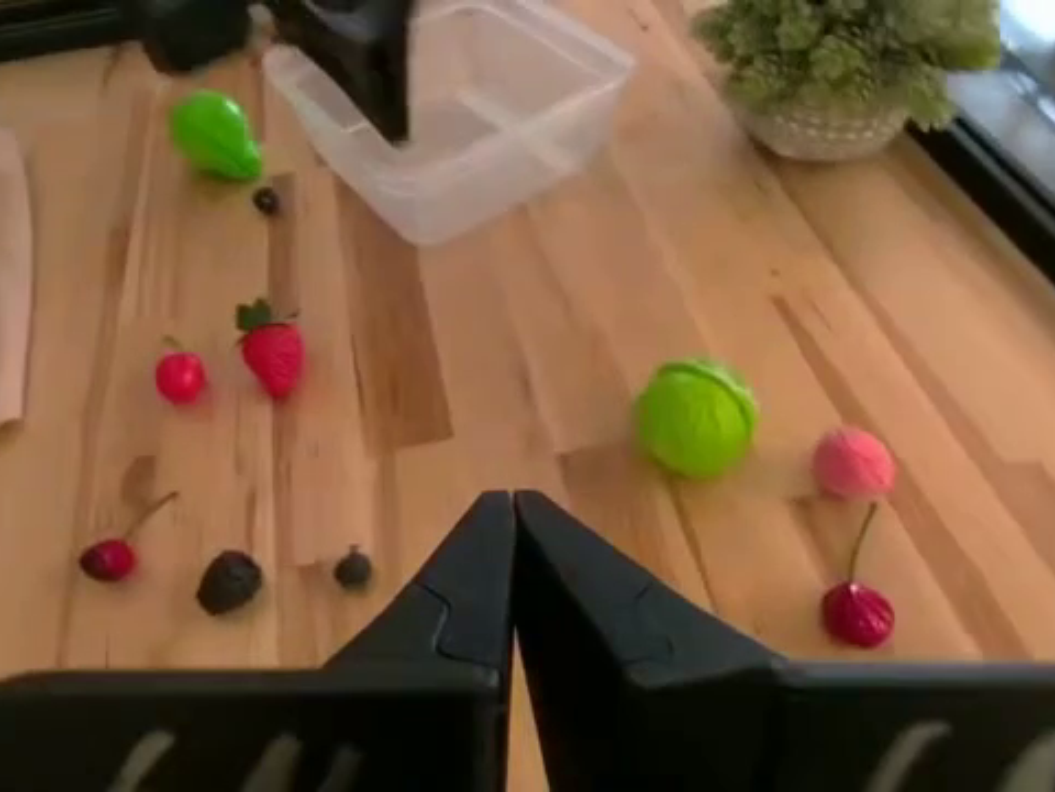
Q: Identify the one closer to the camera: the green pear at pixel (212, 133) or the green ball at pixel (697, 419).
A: The green ball.
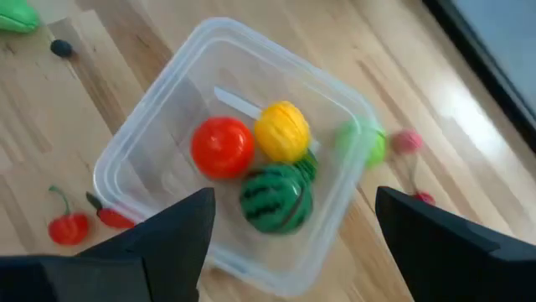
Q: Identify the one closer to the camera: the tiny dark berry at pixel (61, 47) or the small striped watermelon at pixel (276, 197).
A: The small striped watermelon.
